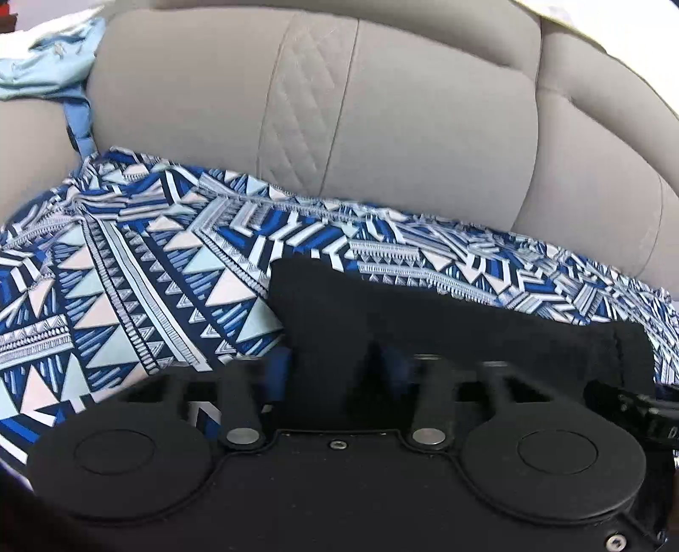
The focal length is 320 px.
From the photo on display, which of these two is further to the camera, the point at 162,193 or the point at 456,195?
the point at 456,195

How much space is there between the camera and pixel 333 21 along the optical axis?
0.990ft

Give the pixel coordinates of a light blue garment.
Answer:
[46, 59]

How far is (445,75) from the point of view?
32.2 cm

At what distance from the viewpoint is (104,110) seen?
12.26 inches

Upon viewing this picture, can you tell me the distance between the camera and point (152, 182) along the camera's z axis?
309mm

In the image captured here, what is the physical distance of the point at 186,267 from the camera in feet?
0.69

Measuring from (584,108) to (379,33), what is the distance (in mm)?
349

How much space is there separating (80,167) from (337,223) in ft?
1.14

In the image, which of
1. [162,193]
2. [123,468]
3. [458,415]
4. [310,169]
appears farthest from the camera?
[310,169]

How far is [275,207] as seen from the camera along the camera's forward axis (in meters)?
0.32

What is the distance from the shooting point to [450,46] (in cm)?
31.8

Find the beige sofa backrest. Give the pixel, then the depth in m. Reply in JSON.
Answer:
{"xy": [382, 119], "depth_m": 0.335}

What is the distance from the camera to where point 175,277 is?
0.657 ft

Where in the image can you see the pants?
[424,314]

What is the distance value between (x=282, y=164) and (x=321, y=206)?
7.0cm

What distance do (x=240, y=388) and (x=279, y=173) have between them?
31.9 centimetres

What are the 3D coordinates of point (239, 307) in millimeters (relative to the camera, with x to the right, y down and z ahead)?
(-63, 26, 194)

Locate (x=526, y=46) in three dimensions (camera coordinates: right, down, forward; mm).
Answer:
(274, -321, 316)

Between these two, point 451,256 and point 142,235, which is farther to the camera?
point 451,256
